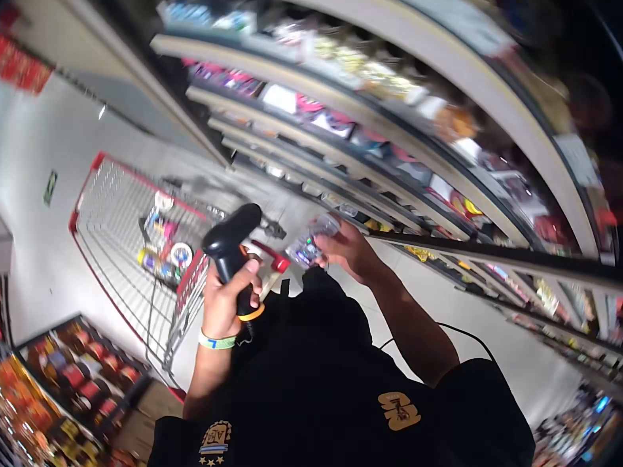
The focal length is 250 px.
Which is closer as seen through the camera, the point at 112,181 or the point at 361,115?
the point at 361,115

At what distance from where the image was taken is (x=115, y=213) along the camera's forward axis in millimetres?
844

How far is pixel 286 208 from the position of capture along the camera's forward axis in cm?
141.7

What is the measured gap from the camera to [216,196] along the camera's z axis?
1.328 meters

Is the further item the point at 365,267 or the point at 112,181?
the point at 112,181

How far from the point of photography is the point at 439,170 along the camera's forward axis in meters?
0.374

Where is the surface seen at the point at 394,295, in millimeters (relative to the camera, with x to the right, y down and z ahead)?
(137, 100, 375)

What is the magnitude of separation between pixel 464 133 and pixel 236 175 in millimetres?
1242

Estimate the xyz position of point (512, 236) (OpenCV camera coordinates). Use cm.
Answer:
(45.2, 0.4, 40.9)

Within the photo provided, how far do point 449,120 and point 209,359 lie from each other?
508 millimetres

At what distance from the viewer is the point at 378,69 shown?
0.916ft

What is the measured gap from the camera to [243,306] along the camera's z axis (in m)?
0.341

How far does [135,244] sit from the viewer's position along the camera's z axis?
89.9 cm

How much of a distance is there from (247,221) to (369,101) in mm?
257

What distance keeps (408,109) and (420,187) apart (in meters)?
0.299

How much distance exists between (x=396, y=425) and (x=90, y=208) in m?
1.167

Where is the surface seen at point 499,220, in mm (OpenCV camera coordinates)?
(391, -29, 396)

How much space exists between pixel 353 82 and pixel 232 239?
288 mm

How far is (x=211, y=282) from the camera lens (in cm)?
32.5

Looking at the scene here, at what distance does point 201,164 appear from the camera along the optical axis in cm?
130.8
